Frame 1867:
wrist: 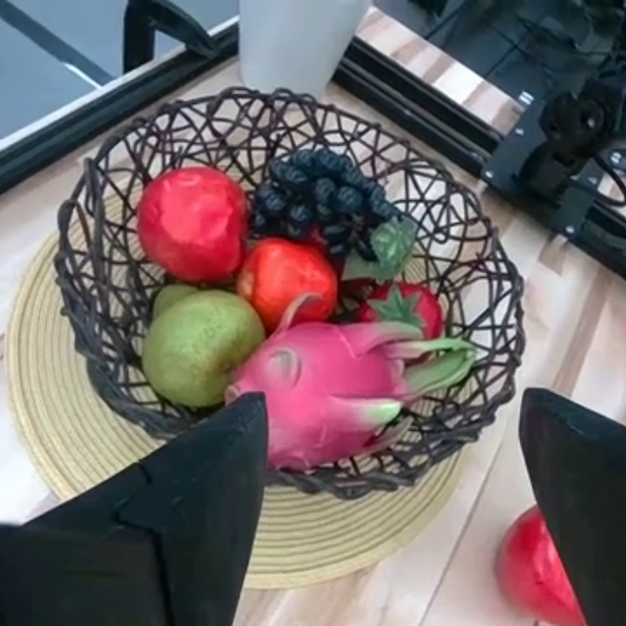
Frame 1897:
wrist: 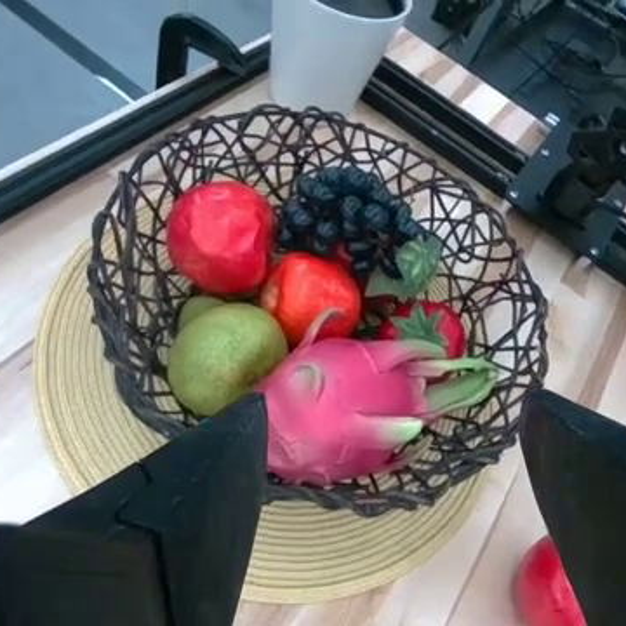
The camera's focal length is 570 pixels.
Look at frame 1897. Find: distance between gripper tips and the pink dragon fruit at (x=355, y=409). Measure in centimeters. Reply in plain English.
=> From the fingertips, the distance to the pink dragon fruit at (x=355, y=409) comes to 21.4 centimetres.
